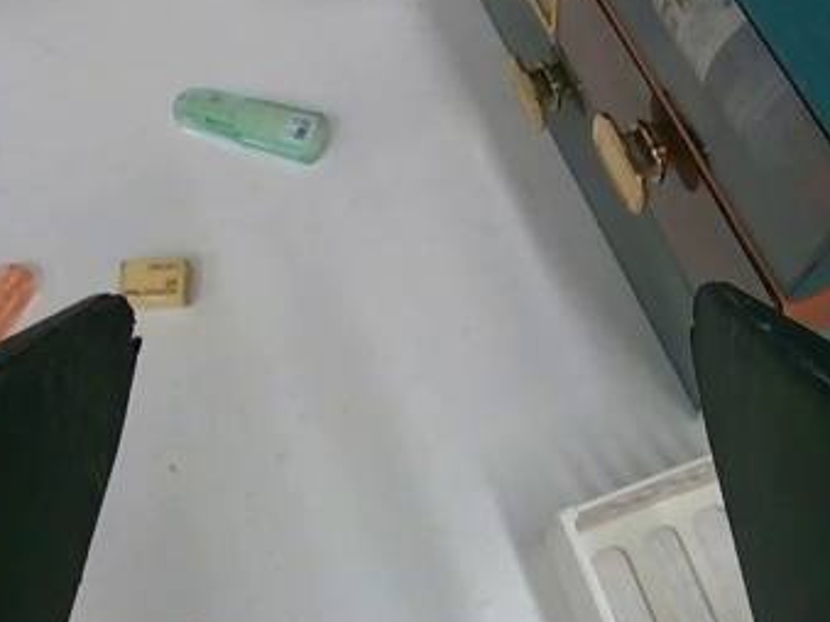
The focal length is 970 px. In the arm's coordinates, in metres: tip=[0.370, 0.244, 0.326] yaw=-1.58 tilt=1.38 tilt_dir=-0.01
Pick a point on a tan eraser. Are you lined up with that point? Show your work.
Tan eraser: at (155, 282)
Going straight down, the gripper lands at: (446, 573)
Offset right in the image ≈ -0.139 m
Offset up in the image ≈ 0.132 m
Image right, in the arm's axes = (cos(yaw), sin(yaw)) = (cos(-1.58), sin(-1.58)) = (-0.009, -1.000)
Image up, in the arm's axes = (-sin(yaw), cos(yaw)) = (1.000, -0.009)
Move = offset right · image right + offset up · image up = -0.139 · (-0.009, -1.000) + 0.132 · (1.000, -0.009) = (0.133, 0.138) m
Goal = tip + move = (0.370, 0.244) + (0.133, 0.138) = (0.503, 0.382) m
Distance to move = √(0.133² + 0.138²) = 0.192 m
Lined up (within 0.02 m)? 0.192 ≥ 0.02, so no
